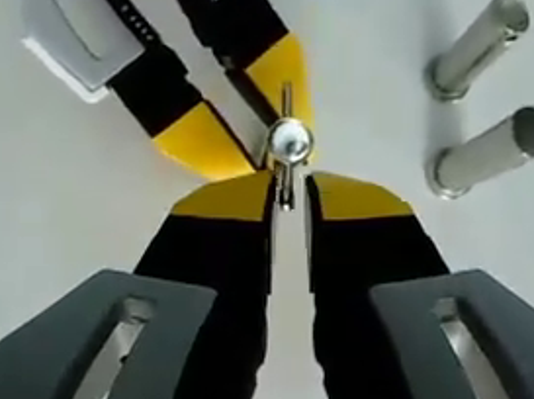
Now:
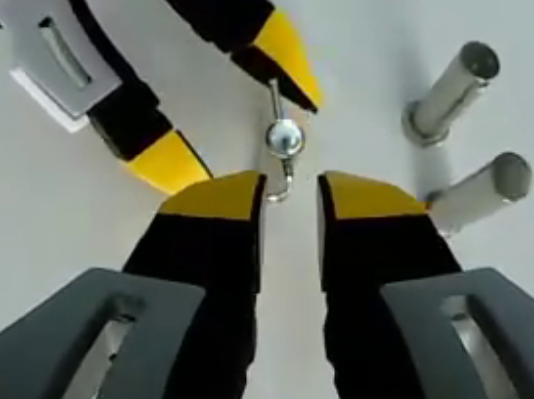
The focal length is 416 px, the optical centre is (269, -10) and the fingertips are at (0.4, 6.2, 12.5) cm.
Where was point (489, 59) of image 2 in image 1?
[520, 13]
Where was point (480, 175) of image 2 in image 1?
[497, 130]
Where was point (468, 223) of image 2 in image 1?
[479, 182]
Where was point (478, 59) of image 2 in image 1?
[508, 11]
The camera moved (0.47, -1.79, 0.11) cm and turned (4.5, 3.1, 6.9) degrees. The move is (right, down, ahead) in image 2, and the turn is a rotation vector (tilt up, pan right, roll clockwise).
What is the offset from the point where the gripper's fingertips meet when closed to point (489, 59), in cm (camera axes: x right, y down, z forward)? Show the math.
Match in image 1: (520, 13)
Lens distortion: too large to triangulate
Depth by eye ≈ 15.0 cm
Right of the camera ≈ 8.9 cm
Down from the camera ≈ 2.8 cm
From the fingertips = (right, down, depth) - fingertips = (8.9, 2.8, 15.0) - (0.4, 6.2, 12.5) = (8.5, -3.4, 2.5) cm
Between the fingers? no
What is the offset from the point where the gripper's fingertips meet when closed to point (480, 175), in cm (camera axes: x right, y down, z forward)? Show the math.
Match in image 1: (497, 130)
Lens distortion: too large to triangulate
Depth by eye ≈ 12.6 cm
Right of the camera ≈ 7.6 cm
Down from the camera ≈ 6.7 cm
From the fingertips = (right, down, depth) - fingertips = (7.6, 6.7, 12.6) - (0.4, 6.2, 12.5) = (7.2, 0.5, 0.1) cm
Between the fingers? no
